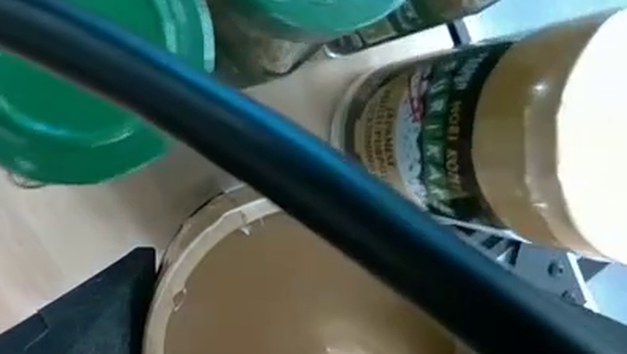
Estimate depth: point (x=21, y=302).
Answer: Around 21.0 cm.
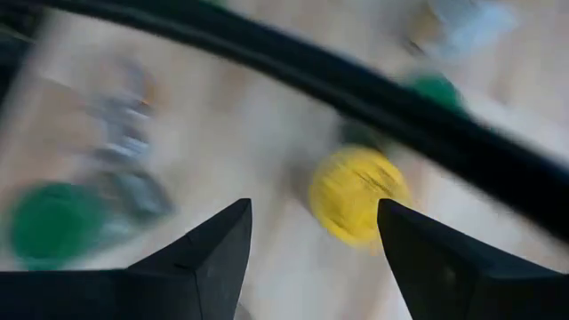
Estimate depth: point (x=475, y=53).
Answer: Around 26.8 cm.
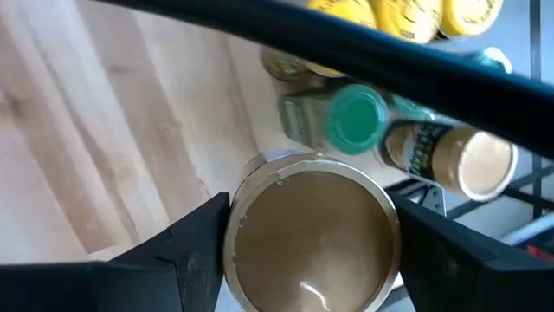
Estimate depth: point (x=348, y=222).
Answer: Around 9.2 cm.
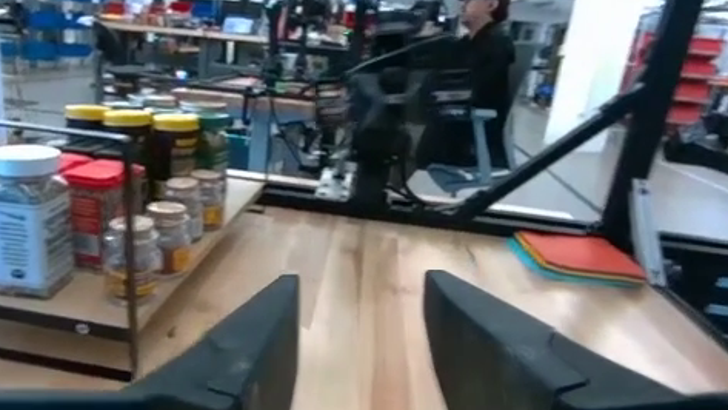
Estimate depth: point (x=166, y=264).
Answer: Around 39.7 cm.
